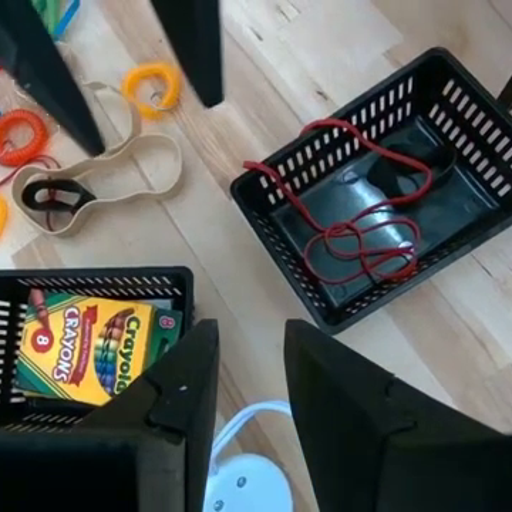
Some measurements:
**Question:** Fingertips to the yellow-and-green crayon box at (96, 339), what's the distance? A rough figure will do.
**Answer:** 0.23 m

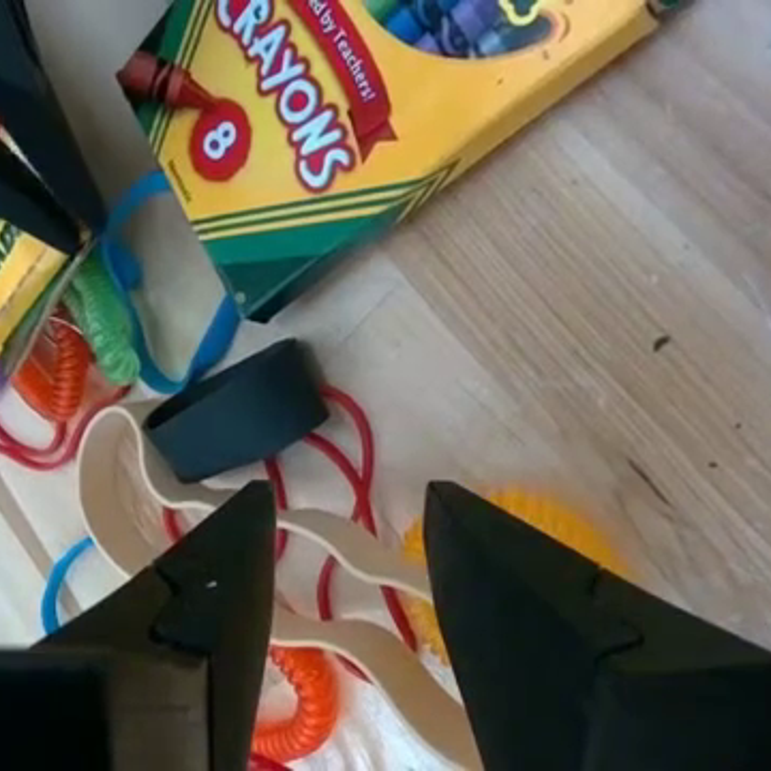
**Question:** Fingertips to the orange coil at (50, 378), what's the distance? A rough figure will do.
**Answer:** 0.14 m

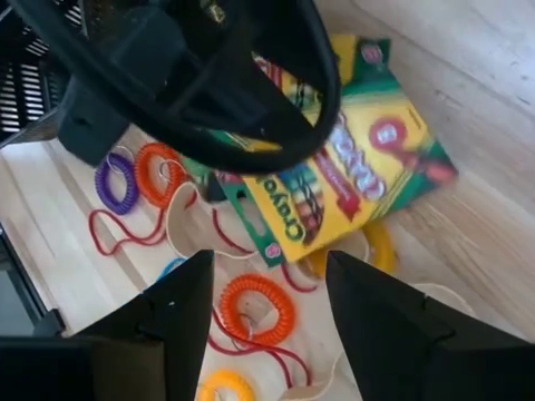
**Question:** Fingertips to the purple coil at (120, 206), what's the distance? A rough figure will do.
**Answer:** 0.23 m

